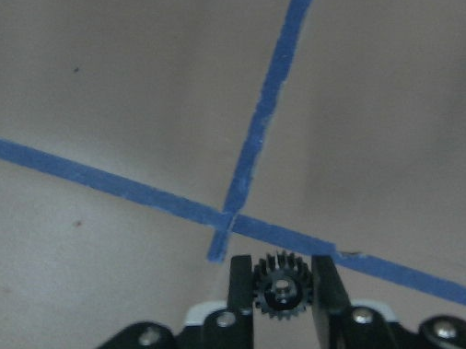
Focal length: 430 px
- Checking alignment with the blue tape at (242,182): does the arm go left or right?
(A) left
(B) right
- (A) left
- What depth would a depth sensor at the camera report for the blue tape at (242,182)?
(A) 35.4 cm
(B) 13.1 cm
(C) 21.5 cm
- (C) 21.5 cm
